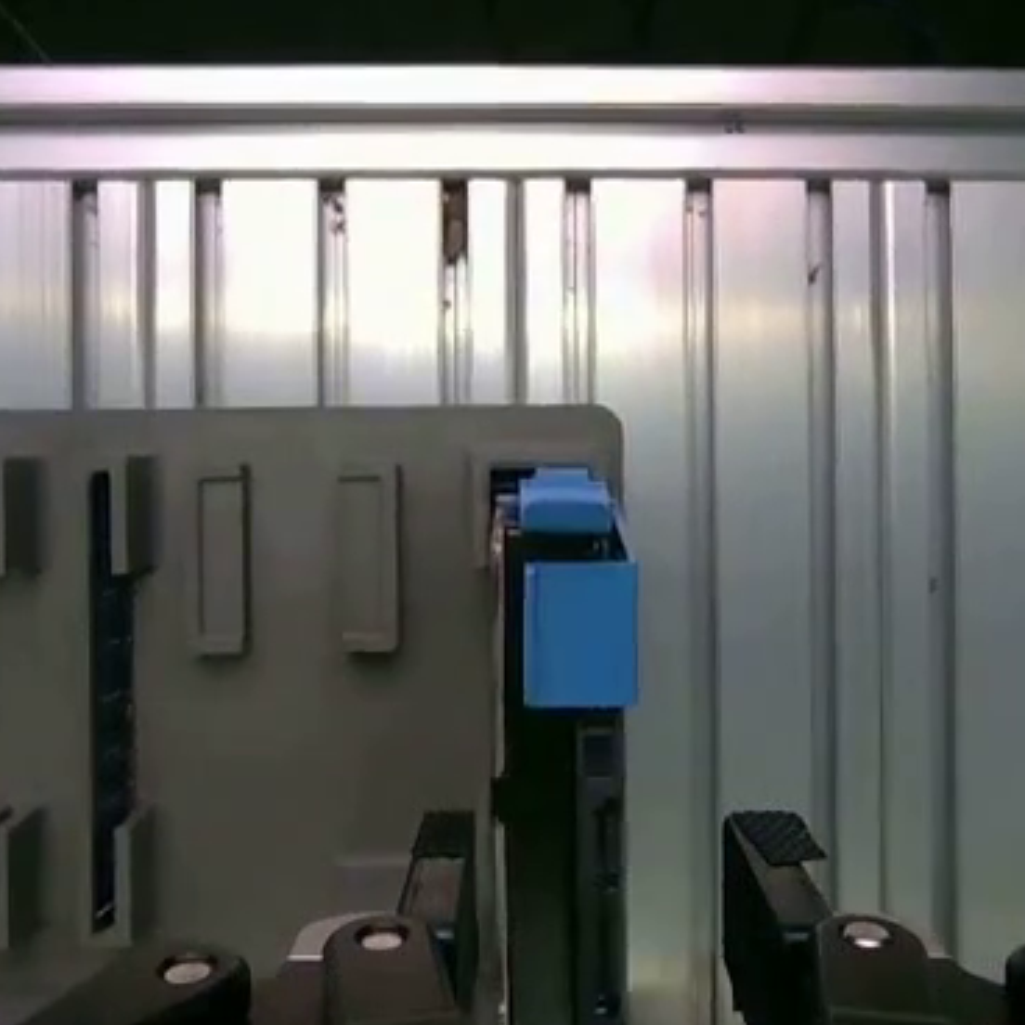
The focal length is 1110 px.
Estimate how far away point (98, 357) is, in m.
0.356
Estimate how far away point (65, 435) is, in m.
0.346
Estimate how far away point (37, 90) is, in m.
0.354
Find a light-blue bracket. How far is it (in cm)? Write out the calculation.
Pixel: (583, 603)
Opposite edges: (576, 468), (584, 707)
Size in the image = √((584 - 576)² + (707 - 468)²) = 239 px
Real size ≈ 4.3 cm
Depth = focal length × real size / size in the image = 1110 × 4.3 / 239 = 20.0 cm
